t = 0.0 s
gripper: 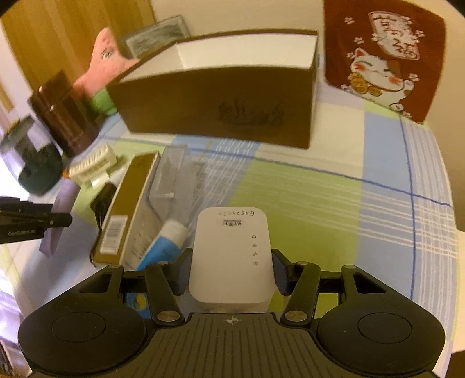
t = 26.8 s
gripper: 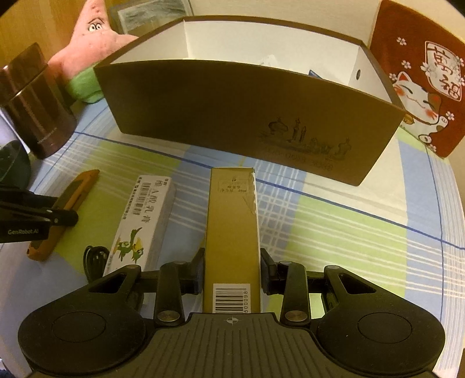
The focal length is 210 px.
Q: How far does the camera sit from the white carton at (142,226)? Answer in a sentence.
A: It's 7.2in away.
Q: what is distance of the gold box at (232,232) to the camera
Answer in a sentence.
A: Its depth is about 5.1in.
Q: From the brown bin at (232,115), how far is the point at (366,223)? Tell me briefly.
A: Best guess: 7.4in.
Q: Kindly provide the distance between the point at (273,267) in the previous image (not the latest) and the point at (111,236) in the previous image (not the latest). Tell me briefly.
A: Roughly 5.9in.
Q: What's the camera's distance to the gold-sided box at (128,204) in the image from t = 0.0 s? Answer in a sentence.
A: The depth is 7.9in.
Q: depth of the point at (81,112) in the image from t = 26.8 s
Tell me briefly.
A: Roughly 13.3in from the viewpoint.
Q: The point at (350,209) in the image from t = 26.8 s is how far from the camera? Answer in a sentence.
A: It's roughly 8.6in from the lens.
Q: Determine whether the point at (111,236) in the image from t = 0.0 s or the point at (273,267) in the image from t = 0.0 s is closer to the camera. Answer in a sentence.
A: That's the point at (273,267) in the image from t = 0.0 s.
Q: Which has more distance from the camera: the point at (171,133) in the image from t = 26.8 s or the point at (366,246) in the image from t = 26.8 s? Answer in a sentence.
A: The point at (171,133) in the image from t = 26.8 s is the more distant one.
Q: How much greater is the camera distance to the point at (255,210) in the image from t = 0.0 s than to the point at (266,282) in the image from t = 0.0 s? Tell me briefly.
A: by 1.6in
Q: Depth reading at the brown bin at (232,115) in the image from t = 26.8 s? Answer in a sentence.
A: The brown bin at (232,115) in the image from t = 26.8 s sits about 8.2in away.
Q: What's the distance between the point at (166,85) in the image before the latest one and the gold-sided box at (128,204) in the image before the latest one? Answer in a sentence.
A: That's roughly 7.0in.
